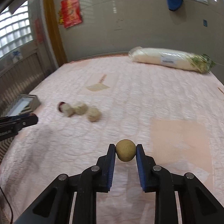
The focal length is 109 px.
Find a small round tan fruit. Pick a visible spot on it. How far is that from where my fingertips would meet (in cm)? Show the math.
Where the fingertips would meet: at (124, 150), depth ≈ 12.9 cm
Small round tan fruit: at (125, 150), depth ≈ 10.9 cm
Ahead = object depth - fingertip depth = 10.9 - 12.9 = -2.0 cm
Right of the fingertips ≈ 0.2 cm
Down from the fingertips ≈ -0.6 cm
Distance = √(ahead² + right² + down²) = √((-2.0)² + 0.2² + (-0.6)²) = 2.1 cm
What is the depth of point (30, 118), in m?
0.150
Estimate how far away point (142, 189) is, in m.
0.112
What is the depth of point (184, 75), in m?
0.293
